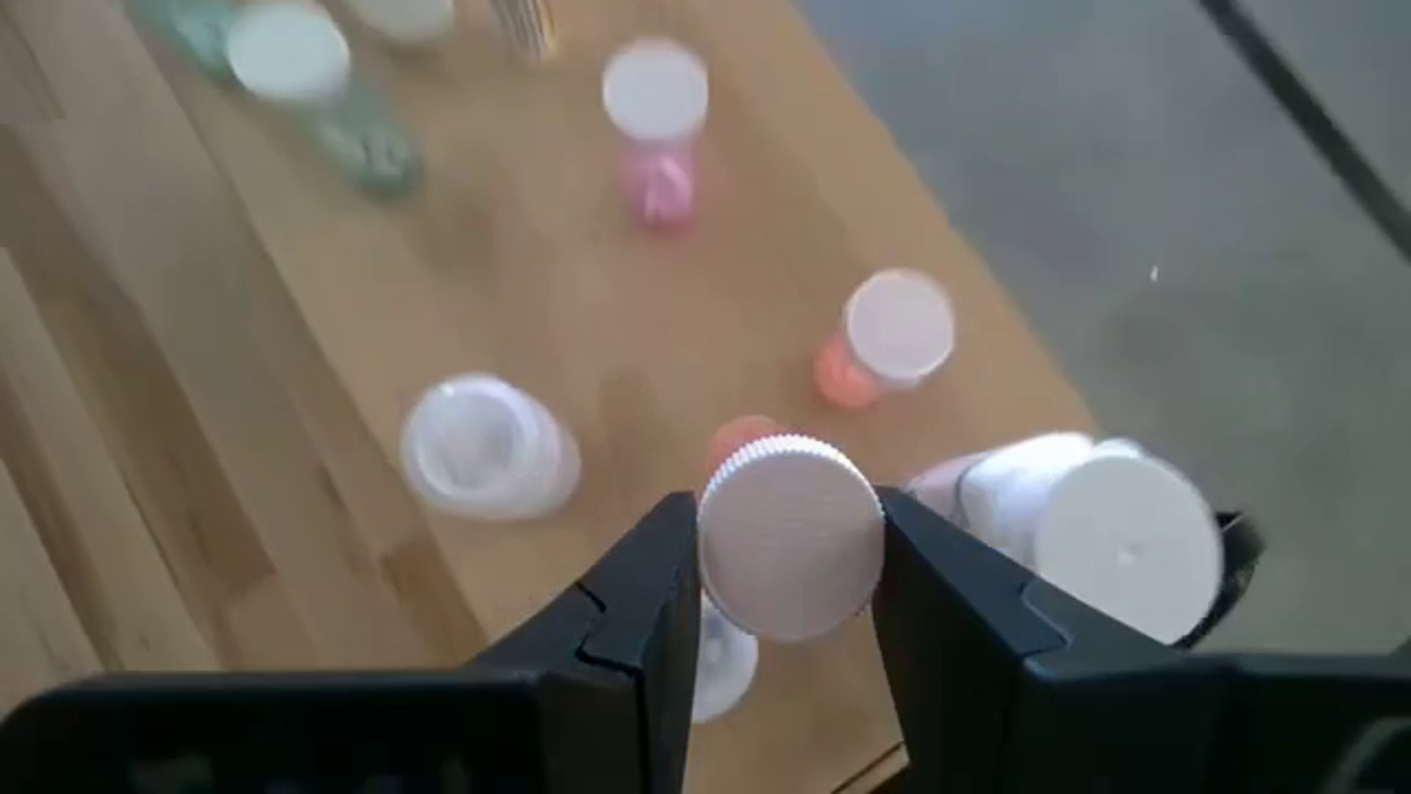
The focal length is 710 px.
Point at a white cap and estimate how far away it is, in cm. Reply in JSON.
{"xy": [790, 521], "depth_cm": 9.5}
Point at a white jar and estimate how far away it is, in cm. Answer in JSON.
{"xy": [492, 466], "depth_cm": 15.9}
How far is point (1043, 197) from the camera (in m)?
1.317
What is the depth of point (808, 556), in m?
0.096
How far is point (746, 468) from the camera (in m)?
0.095
